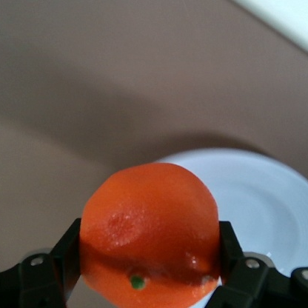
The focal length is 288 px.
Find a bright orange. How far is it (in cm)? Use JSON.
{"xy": [150, 232], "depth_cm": 12.0}
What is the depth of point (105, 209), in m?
0.127
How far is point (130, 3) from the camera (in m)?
0.218
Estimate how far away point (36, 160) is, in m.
0.278
